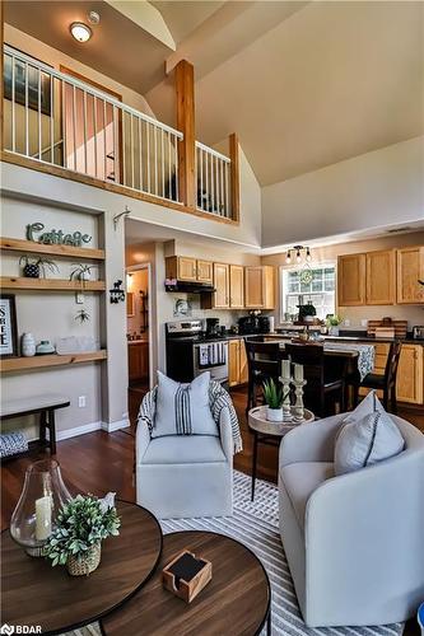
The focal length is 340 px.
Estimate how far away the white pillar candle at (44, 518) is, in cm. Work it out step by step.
Opposite edges: (43, 496), (43, 541)
Physical size ~ 16.2 cm
Size in the image = 541 - 496 = 45 px
Depth = focal length * physical size / size in the image = 340 * 16.2 / 45 = 122.4 cm
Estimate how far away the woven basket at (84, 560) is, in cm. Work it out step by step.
Opposite edges: (67, 570), (101, 551)
Physical size ~ 13.0 cm
Size in the image = sqrt((101 - 67)**2 + (570 - 551)**2) = 39 px
Depth = focal length * physical size / size in the image = 340 * 13.0 / 39 = 113.3 cm
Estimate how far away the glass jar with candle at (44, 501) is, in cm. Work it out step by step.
Opposite edges: (56, 460), (27, 552)
Physical size ~ 35.6 cm
Size in the image = sqrt((56 - 27)**2 + (552 - 460)**2) = 96 px
Depth = focal length * physical size / size in the image = 340 * 35.6 / 96 = 126.1 cm
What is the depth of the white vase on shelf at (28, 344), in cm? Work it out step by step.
Opposite edges: (27, 332), (28, 357)
Physical size ~ 23.7 cm
Size in the image = sqrt((28 - 27)**2 + (357 - 332)**2) = 25 px
Depth = focal length * physical size / size in the image = 340 * 23.7 / 25 = 322.3 cm
